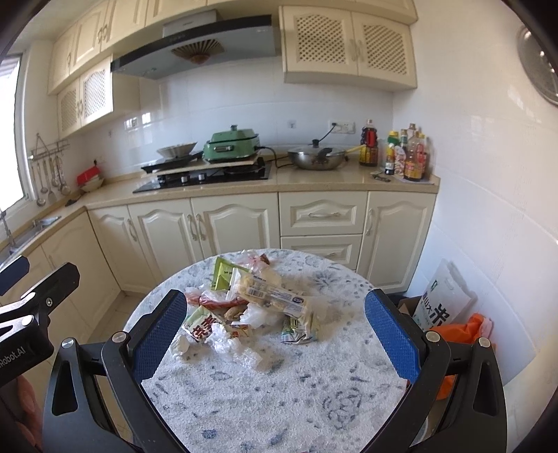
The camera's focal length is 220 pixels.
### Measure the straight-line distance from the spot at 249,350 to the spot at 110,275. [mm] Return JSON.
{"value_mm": 1445}

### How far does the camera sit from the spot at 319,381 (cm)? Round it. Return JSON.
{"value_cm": 27}

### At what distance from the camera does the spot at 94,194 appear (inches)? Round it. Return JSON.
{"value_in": 46}

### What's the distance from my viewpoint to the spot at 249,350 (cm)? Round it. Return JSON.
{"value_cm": 30}

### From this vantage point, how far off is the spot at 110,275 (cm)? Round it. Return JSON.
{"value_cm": 119}

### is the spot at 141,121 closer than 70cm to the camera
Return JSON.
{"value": false}

